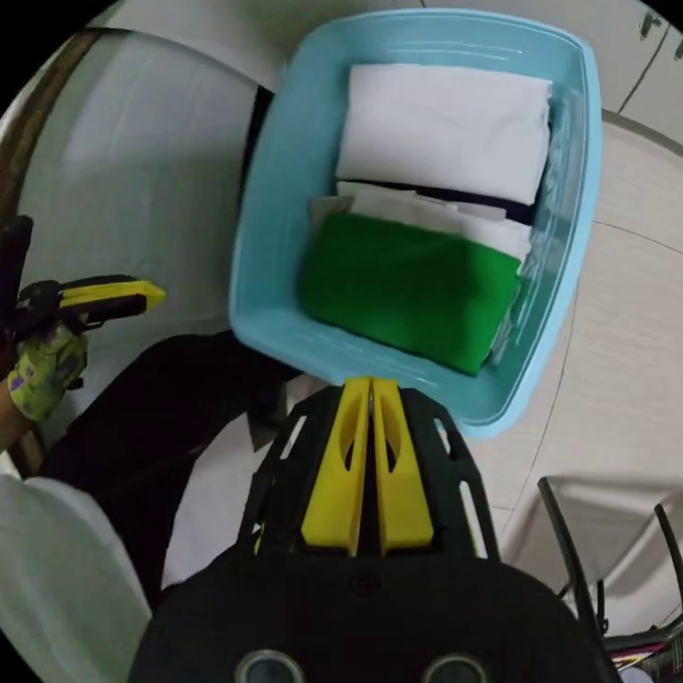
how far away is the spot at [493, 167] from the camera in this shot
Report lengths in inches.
approximately 10.2 in
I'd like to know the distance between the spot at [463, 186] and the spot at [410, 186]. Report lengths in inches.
approximately 3.0 in
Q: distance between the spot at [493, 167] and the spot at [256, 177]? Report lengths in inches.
approximately 12.8 in
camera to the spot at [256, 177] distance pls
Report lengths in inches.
approximately 13.4 in
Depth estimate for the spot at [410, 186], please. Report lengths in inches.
approximately 13.1 in
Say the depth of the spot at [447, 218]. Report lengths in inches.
approximately 12.3 in
